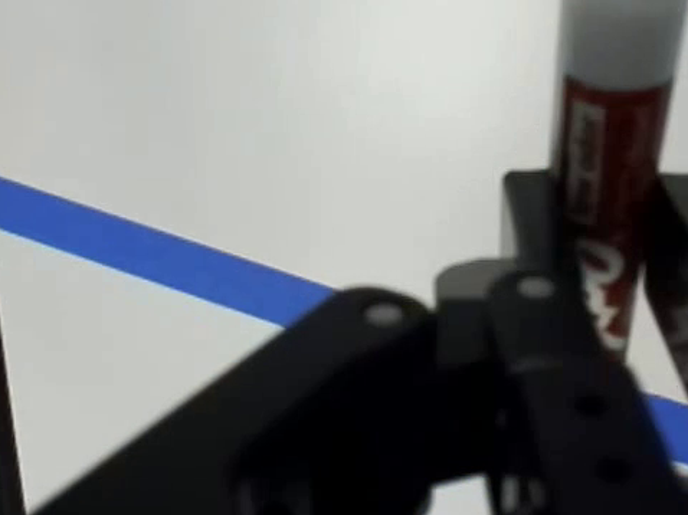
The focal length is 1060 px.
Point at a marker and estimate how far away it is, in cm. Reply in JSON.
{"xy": [618, 127], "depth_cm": 15.4}
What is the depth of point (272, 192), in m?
0.32
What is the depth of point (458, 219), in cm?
29.8
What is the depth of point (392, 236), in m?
0.31
